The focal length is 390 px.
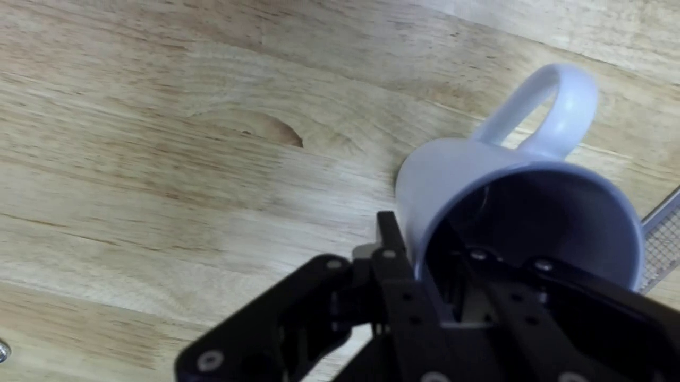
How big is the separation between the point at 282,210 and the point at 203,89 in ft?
0.310

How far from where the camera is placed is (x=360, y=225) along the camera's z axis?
0.913ft

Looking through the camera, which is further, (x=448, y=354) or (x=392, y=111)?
(x=392, y=111)

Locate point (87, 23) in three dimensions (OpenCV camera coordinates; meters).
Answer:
(-0.153, -0.103, 0.236)

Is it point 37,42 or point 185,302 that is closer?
point 37,42

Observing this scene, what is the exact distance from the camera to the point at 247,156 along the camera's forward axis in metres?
0.262

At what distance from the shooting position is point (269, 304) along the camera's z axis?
10.1 centimetres

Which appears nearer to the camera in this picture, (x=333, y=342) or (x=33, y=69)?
(x=333, y=342)

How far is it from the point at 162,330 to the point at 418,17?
0.955 feet

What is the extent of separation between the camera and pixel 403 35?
0.790 feet

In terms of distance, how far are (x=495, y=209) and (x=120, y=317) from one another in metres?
0.284

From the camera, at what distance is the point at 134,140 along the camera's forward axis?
258 mm

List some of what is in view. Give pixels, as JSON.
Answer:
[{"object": "mug", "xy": [451, 169]}]

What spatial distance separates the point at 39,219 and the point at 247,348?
0.267 m

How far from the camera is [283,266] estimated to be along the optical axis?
0.287 metres

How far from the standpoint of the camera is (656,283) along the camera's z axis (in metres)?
0.296

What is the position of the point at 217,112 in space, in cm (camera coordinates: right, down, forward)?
(-8.1, -5.2, 25.3)

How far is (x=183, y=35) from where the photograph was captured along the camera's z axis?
0.239 metres
